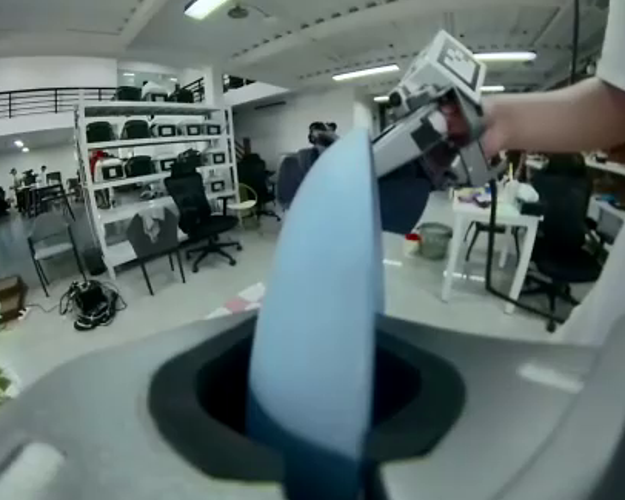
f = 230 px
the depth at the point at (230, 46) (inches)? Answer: That's 98.0in.
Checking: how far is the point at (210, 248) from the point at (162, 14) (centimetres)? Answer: Close to 275.0cm.
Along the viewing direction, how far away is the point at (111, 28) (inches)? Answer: Its depth is about 52.4in.
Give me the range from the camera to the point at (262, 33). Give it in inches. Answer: Its depth is about 88.9in.
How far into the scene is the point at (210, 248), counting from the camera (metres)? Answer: Maybe 2.463m.
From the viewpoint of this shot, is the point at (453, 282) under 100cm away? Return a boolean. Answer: False
